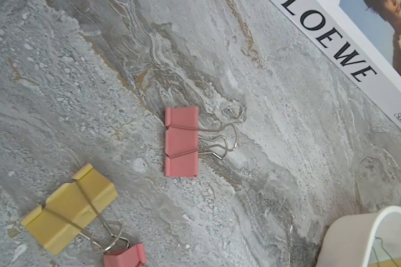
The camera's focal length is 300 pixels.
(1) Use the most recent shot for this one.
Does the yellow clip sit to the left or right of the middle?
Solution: left
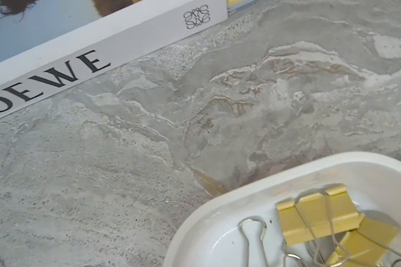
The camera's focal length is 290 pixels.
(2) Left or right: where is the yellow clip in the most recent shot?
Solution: right
